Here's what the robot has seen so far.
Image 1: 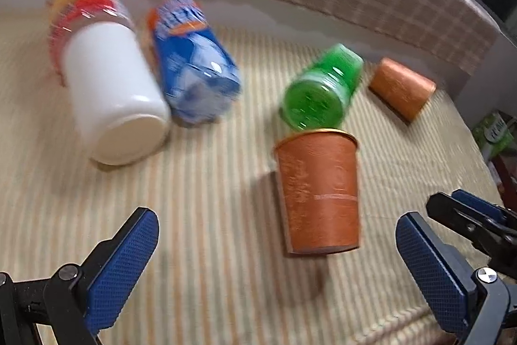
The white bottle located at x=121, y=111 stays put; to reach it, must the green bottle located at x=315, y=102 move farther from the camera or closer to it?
closer
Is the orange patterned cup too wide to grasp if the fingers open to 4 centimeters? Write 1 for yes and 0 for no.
1
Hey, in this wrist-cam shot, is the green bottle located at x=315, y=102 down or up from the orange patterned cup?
up
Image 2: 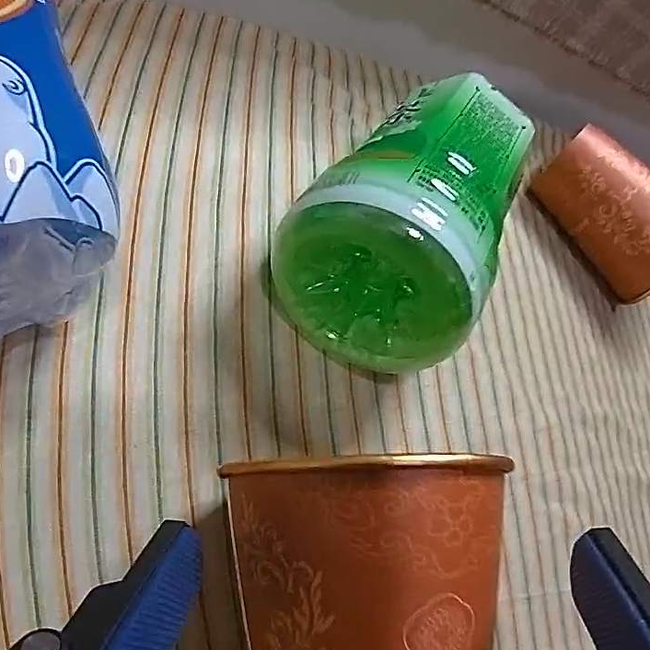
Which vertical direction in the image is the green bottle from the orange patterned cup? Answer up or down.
up
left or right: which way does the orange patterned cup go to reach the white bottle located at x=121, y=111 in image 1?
left
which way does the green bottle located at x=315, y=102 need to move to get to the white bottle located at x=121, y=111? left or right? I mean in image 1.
left
